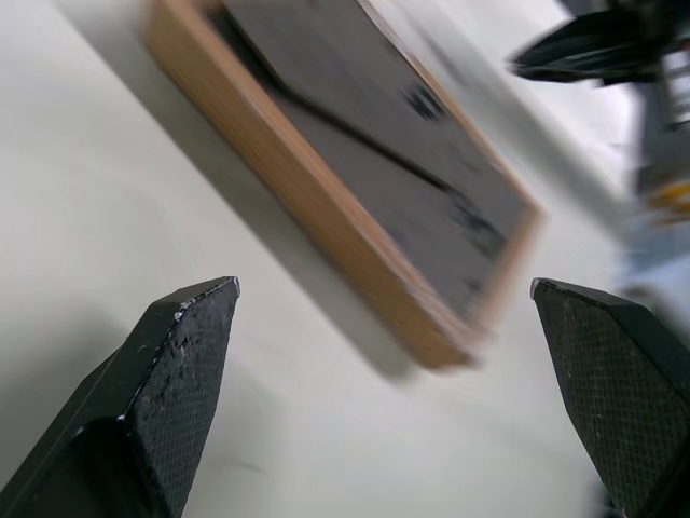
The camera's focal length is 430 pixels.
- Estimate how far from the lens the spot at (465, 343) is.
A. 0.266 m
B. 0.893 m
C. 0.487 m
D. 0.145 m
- D. 0.145 m
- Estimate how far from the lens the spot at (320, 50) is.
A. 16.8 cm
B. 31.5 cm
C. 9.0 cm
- A. 16.8 cm
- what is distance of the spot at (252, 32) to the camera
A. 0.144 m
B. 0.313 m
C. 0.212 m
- A. 0.144 m
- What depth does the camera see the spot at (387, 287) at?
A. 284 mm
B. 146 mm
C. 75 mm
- B. 146 mm
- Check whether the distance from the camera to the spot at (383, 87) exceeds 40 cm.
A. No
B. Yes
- A. No
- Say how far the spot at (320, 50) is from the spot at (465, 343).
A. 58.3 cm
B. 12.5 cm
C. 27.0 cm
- B. 12.5 cm
